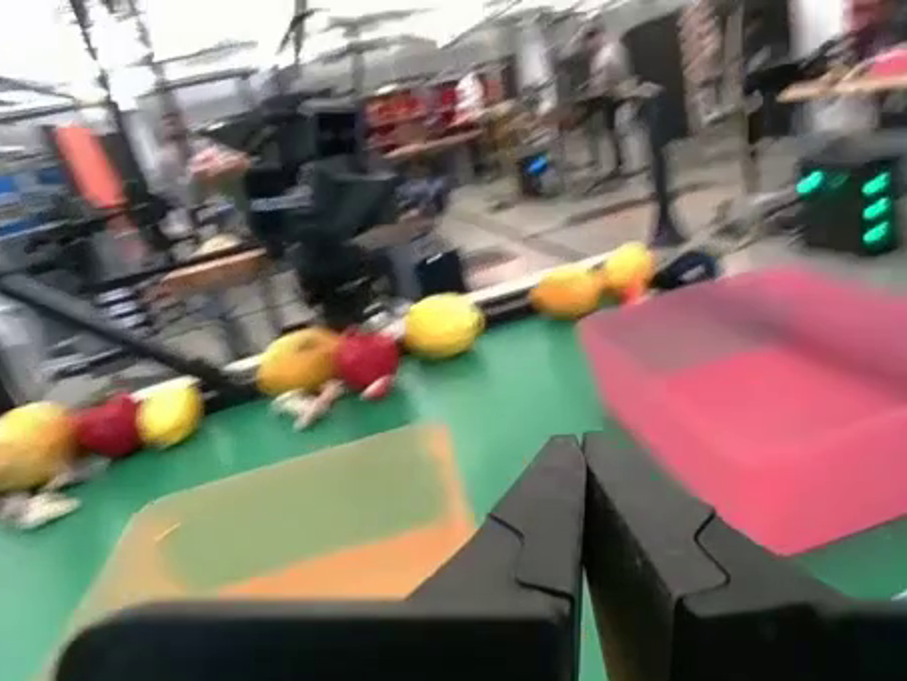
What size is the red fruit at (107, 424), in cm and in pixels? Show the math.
Actual span ≈ 5.3 cm
Edge pixels: (106, 402), (109, 456)
Span in the image = sqrt((109 - 106)^2 + (456 - 402)^2) = 54 px
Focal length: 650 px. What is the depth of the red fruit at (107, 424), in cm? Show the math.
Depth = focal length * actual span / span in the image = 650 * 5.3 / 54 = 63.8 cm
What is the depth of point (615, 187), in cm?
508.1
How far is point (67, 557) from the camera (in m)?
0.482
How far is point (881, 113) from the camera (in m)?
3.350
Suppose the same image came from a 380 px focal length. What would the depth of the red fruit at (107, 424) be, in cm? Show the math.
Depth = focal length * actual span / span in the image = 380 * 5.3 / 54 = 37.3 cm
